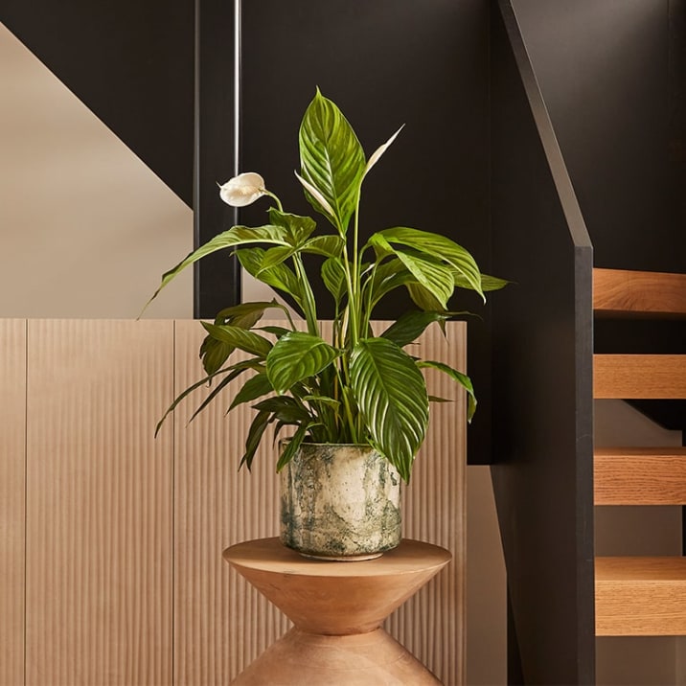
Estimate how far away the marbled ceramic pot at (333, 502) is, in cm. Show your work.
Opposite edges: (279, 502), (401, 502)
Physical size ~ 25.0 cm
Apparent size = 401 - 279 = 122 px
Focal length ~ 810 px
Depth = focal length * physical size / apparent size = 810 * 25.0 / 122 = 166.0 cm
